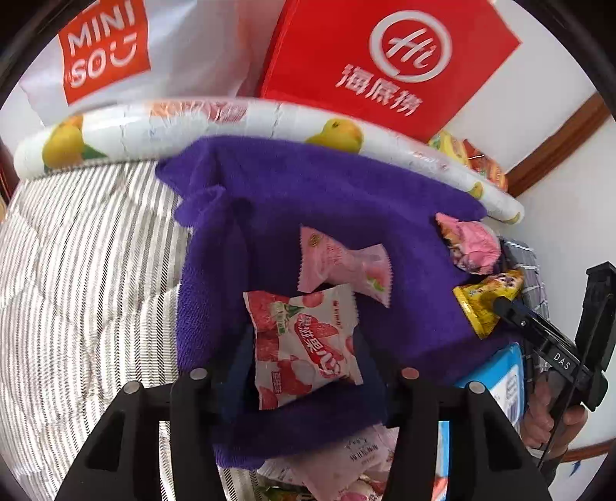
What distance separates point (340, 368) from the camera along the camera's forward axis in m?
0.13

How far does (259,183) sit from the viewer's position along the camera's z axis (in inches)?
6.79

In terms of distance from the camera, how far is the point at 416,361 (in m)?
0.17

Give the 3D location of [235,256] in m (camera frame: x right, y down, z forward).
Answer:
(-0.039, -0.007, 0.131)

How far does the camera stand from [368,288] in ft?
0.50

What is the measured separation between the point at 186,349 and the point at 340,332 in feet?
0.29

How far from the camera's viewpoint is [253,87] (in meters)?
0.20

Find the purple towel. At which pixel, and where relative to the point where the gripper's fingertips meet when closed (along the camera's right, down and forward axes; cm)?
(347, 200), offset (3.9, -9.5, 7.5)

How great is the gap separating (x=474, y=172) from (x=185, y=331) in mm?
396

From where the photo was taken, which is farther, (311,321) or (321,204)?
(321,204)

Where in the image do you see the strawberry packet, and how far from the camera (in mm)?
[304,347], 131 mm

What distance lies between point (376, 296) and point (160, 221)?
163 mm

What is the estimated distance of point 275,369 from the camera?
12.0 centimetres

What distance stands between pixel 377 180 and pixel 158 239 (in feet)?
0.66

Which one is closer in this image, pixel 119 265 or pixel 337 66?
pixel 119 265

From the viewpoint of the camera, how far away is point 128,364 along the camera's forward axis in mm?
106

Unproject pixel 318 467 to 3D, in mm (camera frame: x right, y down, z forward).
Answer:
(8, 107, 93)

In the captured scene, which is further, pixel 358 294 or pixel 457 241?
pixel 457 241

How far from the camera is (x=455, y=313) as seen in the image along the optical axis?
0.690ft
